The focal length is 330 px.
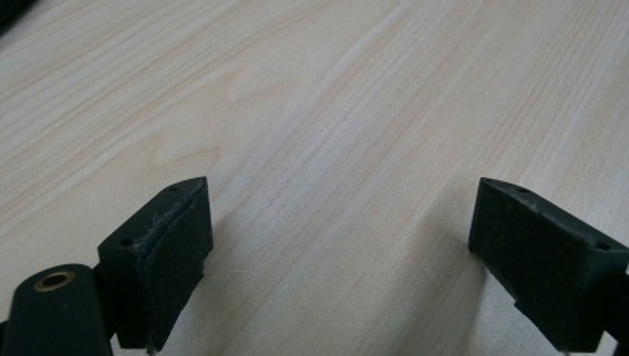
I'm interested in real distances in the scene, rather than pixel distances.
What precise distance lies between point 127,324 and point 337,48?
126mm

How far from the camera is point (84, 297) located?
0.179 feet

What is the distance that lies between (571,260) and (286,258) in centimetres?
7.0

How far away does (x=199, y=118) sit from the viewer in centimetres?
12.5

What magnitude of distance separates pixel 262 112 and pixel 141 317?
0.084 metres

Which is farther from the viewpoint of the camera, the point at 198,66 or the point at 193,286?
the point at 198,66

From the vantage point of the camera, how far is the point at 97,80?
0.440ft

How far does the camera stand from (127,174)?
11.4cm

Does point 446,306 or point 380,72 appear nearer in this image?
point 446,306

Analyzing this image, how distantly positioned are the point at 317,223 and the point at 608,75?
0.138 meters

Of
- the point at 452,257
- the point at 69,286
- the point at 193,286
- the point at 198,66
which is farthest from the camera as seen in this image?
the point at 198,66

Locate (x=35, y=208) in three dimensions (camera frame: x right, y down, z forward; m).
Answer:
(-0.092, 0.010, 0.108)

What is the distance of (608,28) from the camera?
0.151 metres

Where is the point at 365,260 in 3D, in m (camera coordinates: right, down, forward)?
(0.015, 0.025, 0.102)

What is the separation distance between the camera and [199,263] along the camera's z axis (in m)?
0.084

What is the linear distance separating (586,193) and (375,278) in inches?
3.16

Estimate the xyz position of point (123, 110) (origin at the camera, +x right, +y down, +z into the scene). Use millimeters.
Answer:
(-74, -26, 127)

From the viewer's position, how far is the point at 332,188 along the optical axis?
4.45 inches

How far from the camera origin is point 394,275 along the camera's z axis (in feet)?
0.328

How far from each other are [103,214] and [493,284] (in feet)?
0.408

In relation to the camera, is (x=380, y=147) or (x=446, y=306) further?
(x=380, y=147)

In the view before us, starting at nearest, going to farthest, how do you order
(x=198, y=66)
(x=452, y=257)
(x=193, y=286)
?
(x=193, y=286) < (x=452, y=257) < (x=198, y=66)

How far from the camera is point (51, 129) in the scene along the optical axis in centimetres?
12.3
